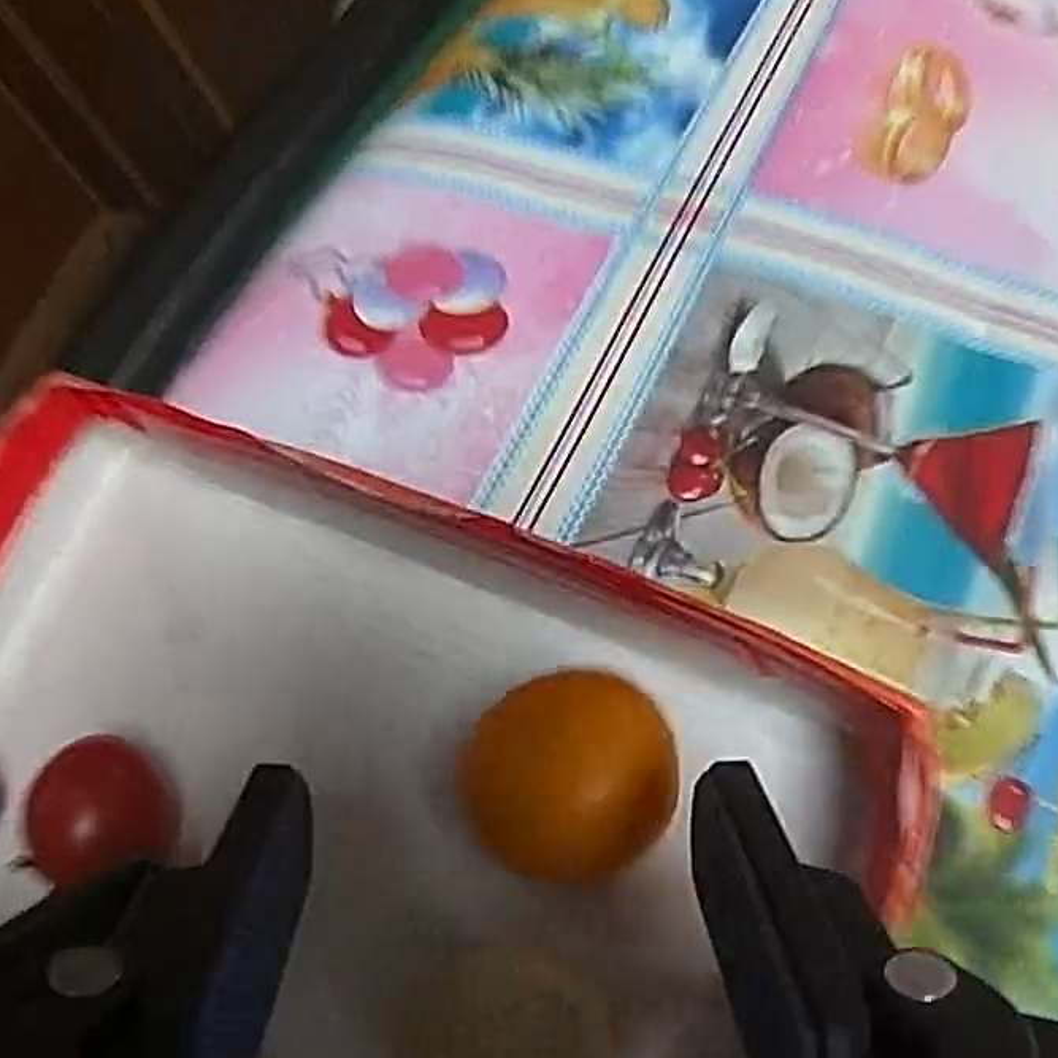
How much distance separates the camera from the orange fruit at (x=571, y=778)?
Answer: 13.5 cm.
Please work out how wide the orange fruit at (x=571, y=778) is.
Answer: 3.3 cm.
How much distance separates the camera from the tomato at (x=95, y=814)?
Answer: 16.1 cm.
